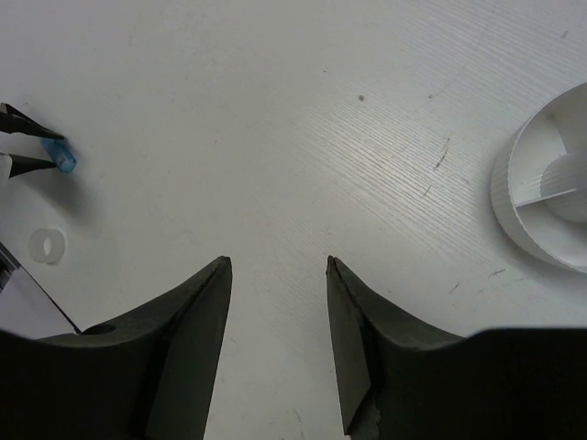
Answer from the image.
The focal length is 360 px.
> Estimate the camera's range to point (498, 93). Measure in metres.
0.362 metres
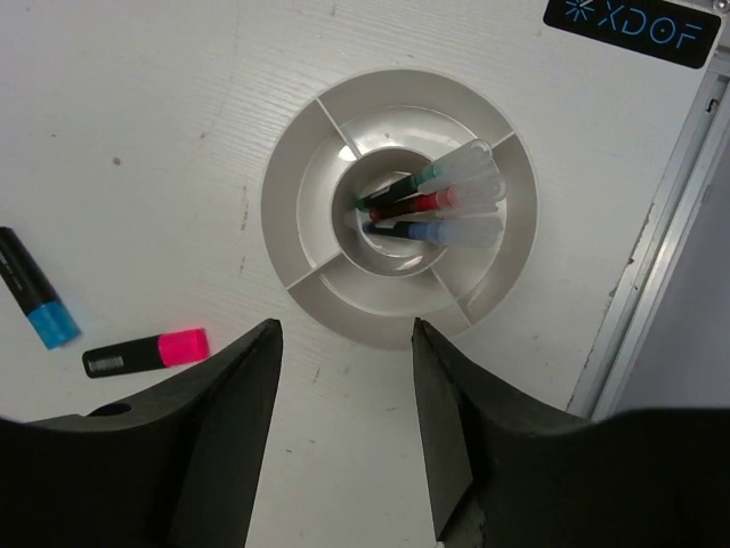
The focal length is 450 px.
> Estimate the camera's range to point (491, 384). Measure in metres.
0.093 metres
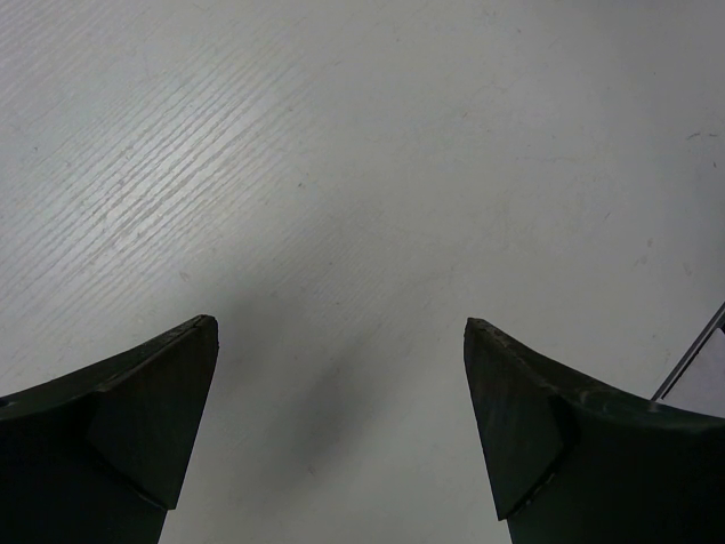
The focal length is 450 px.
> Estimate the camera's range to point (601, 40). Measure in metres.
0.351 metres
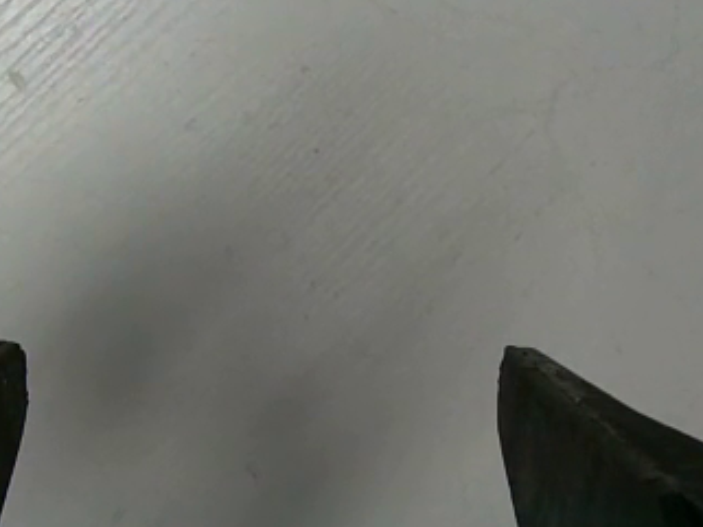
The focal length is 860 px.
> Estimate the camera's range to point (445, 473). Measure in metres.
0.322 metres
